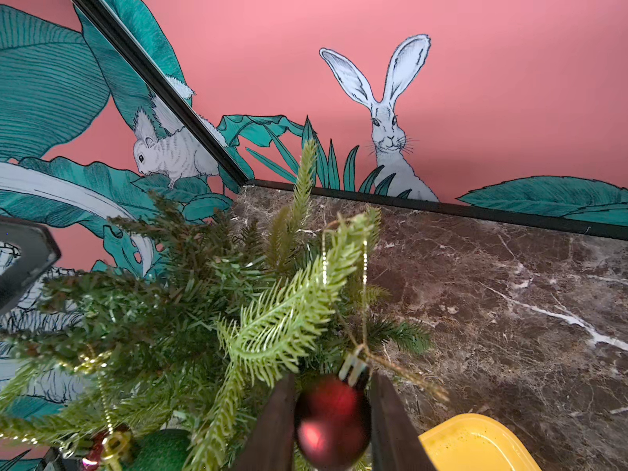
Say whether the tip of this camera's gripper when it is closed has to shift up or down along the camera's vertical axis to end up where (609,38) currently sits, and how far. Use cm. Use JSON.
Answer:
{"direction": "up", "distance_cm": 22.9}

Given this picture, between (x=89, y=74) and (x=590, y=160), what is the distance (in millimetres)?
896

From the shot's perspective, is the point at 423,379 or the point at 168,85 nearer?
the point at 423,379

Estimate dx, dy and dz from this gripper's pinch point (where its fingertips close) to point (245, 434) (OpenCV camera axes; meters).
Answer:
(-0.041, 0.043, 0.043)

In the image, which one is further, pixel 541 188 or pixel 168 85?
pixel 168 85

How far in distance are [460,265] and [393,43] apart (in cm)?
33.1

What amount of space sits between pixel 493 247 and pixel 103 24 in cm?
85.7

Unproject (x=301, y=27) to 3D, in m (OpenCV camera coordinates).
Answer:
(-0.017, -0.287, 0.399)

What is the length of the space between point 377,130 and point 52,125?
63.1 centimetres

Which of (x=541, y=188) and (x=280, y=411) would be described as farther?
(x=541, y=188)

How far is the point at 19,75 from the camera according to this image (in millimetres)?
510

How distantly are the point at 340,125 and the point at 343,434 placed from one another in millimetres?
502

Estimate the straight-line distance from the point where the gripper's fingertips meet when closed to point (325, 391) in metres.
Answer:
0.01

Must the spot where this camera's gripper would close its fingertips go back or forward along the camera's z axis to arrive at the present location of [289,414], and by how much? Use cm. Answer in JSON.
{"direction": "back", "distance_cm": 1.8}

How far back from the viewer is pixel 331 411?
79mm

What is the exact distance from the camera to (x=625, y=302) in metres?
0.32

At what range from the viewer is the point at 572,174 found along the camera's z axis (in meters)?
0.36

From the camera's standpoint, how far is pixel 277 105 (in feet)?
1.81

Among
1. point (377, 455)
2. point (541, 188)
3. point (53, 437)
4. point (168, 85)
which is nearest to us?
point (377, 455)

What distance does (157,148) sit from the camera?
2.305 feet

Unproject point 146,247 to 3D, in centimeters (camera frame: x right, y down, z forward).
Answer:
(-43.6, 3.0, 71.5)

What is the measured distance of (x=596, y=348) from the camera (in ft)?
1.02

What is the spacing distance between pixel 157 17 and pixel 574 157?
2.394 feet

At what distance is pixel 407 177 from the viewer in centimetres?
52.8

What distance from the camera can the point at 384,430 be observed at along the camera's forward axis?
2.61 inches

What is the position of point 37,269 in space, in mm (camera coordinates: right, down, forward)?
(-119, 14, 121)

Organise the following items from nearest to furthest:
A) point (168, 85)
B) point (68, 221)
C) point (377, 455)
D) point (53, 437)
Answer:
point (377, 455) < point (53, 437) < point (68, 221) < point (168, 85)
